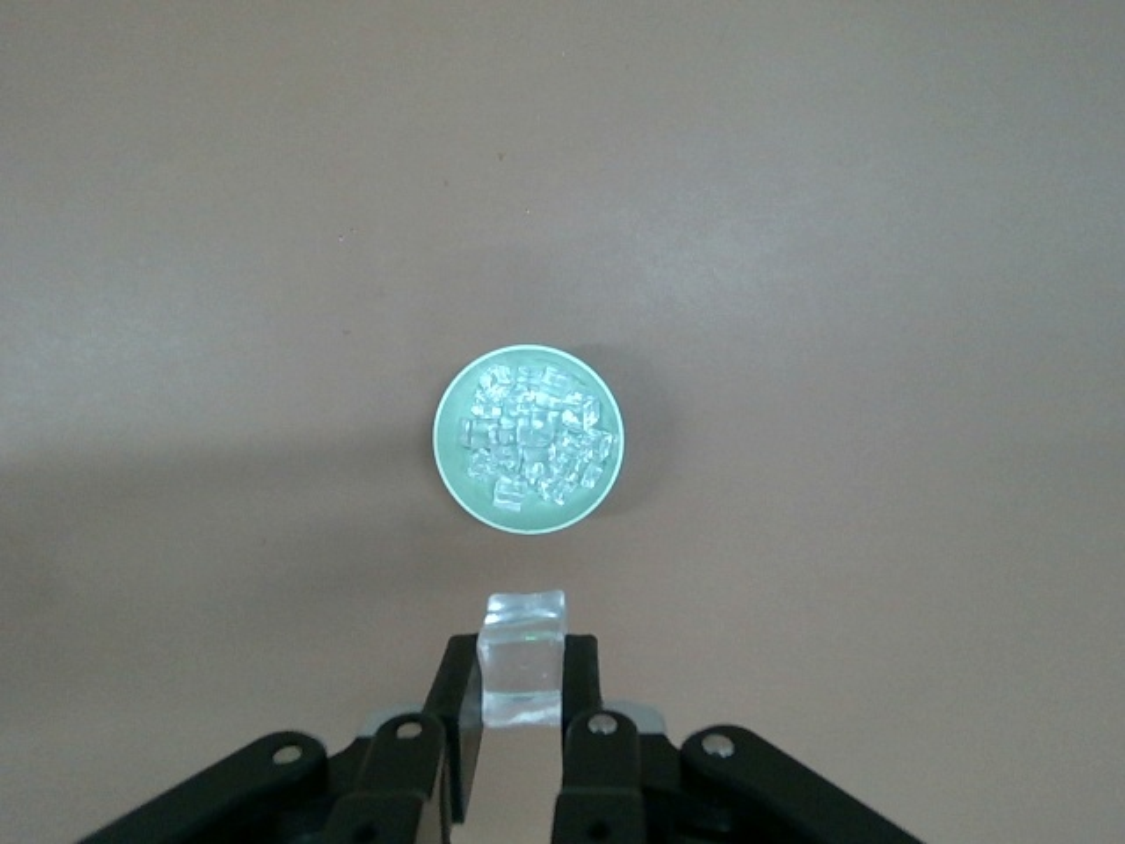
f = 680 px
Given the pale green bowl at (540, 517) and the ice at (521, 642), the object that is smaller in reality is the ice.
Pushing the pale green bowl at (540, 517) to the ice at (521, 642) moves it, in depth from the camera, closer
